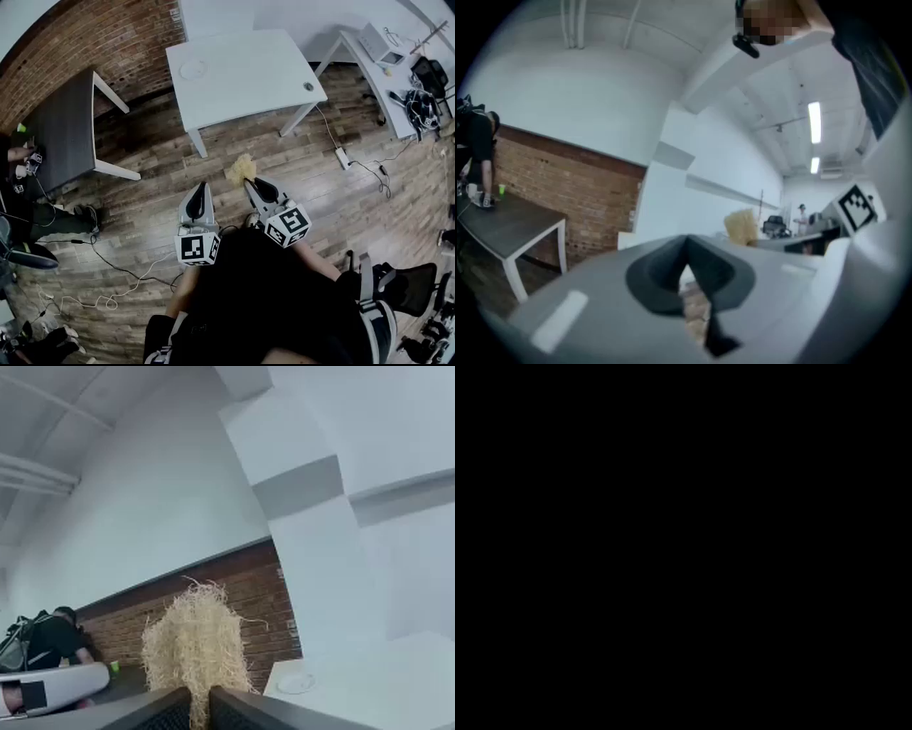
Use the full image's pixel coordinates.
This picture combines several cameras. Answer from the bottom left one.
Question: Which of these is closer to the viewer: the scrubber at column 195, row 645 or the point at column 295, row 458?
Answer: The scrubber at column 195, row 645.

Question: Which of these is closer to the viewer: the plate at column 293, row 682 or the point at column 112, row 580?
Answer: The plate at column 293, row 682.

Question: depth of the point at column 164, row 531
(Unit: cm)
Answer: 133.5 cm.

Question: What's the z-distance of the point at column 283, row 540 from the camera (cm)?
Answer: 100.8 cm.

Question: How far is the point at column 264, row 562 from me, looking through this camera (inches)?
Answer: 47.7 in.

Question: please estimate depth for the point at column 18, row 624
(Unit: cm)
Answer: 74.7 cm.

